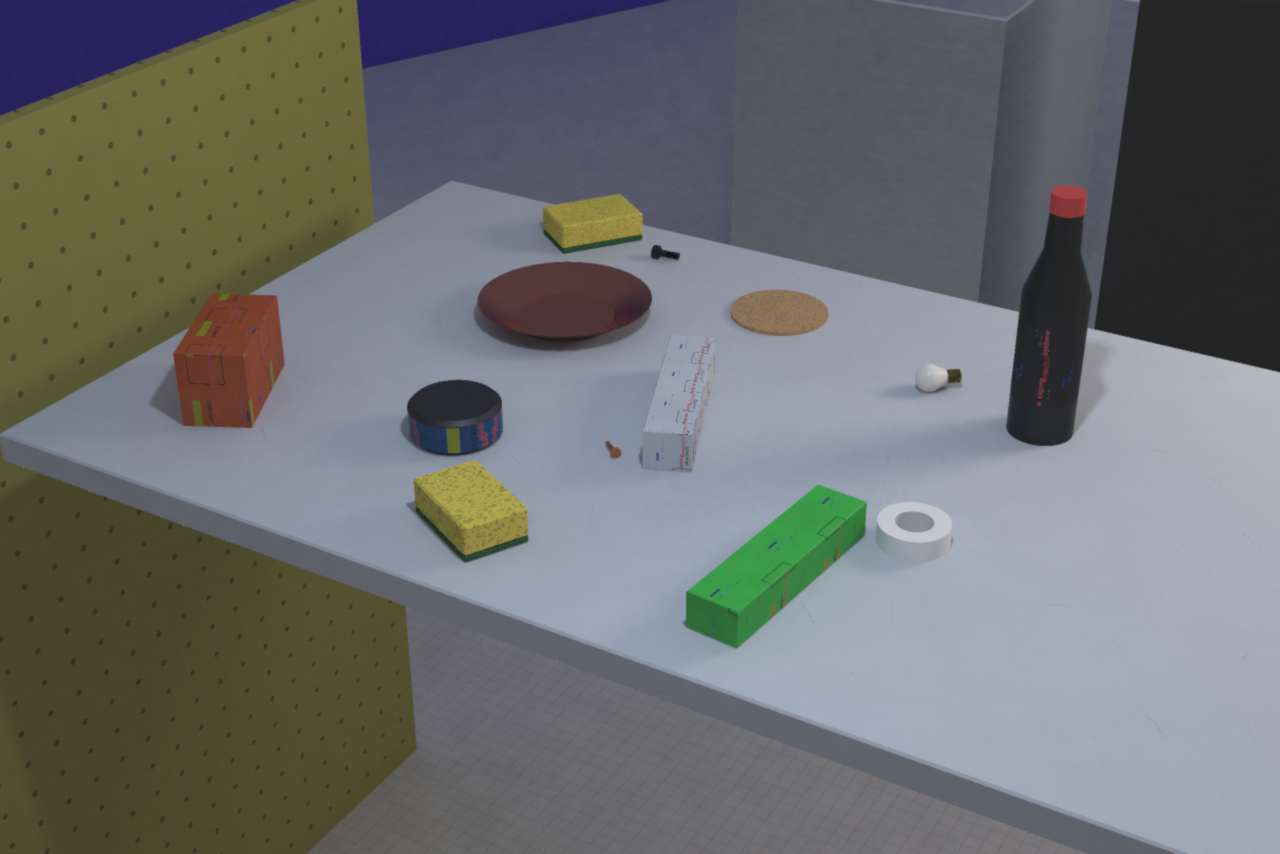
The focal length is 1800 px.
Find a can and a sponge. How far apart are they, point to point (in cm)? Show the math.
Can: at (455, 417), depth ≈ 158.2 cm
Sponge: at (471, 510), depth ≈ 145.2 cm
Difference across the image ≈ 8.0 cm
Depth difference = 158.2 − 145.2 = 13.0 cm
Distance = √(difference across the image² + depth difference²) = √(8.0² + 13.0²) = 15.3 cm
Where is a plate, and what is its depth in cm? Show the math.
Position in the image: (564, 300)
Opposite edges: (478, 302), (651, 302)
Span in the image = 651 − 478 = 173 px
True span ≈ 17.5 cm
Depth = focal length × true span / span in the image = 1800 × 17.5 / 173 = 182.1 cm
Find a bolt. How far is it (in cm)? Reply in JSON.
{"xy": [663, 253], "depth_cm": 194.7}
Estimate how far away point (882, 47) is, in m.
3.013
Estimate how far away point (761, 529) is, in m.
1.489
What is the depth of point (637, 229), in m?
1.991
